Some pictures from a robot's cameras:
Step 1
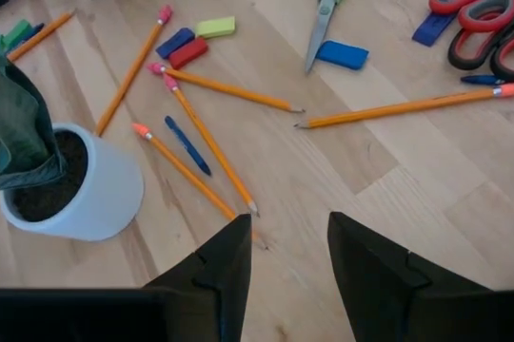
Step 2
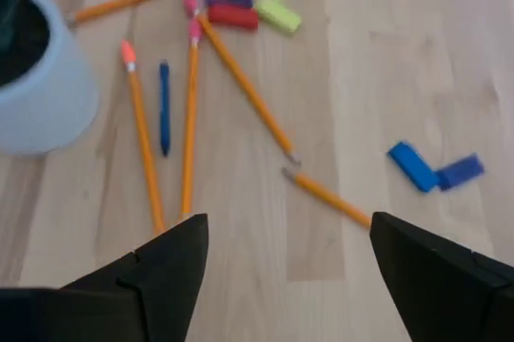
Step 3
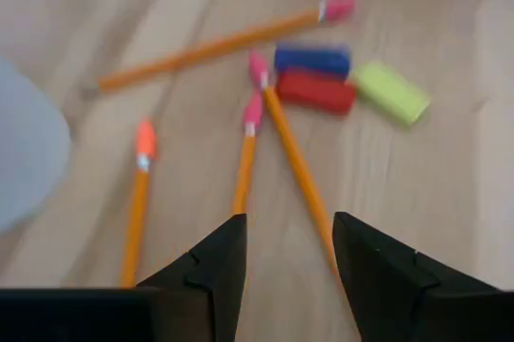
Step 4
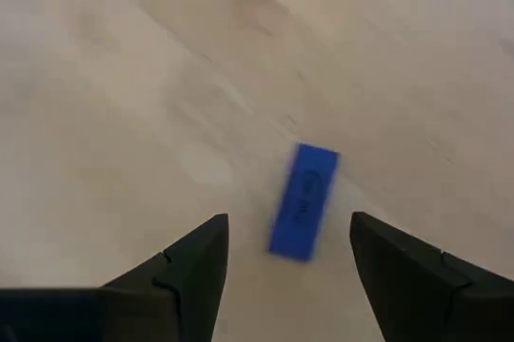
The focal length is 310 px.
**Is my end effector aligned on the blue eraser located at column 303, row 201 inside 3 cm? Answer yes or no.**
yes

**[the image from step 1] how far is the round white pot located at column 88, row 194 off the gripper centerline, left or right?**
Around 14.9 cm left.

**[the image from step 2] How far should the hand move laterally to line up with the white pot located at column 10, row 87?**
For the white pot located at column 10, row 87: 15.7 cm left.

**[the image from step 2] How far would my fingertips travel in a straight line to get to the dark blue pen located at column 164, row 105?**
My estimate: 18.9 cm.

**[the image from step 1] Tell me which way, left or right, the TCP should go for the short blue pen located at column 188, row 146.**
Pretty sure it's left.

